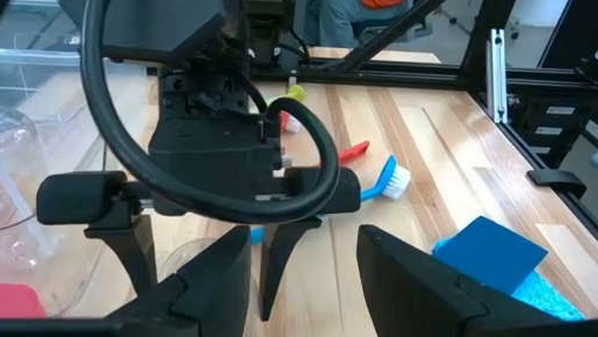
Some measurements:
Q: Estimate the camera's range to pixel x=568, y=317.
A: Approximately 310 mm.
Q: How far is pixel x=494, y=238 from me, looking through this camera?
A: Its depth is about 351 mm.
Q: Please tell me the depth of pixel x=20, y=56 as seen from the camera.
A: 316 mm or so.
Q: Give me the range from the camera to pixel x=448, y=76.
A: Around 668 mm.
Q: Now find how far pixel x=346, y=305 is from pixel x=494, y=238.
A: 151 mm or so.
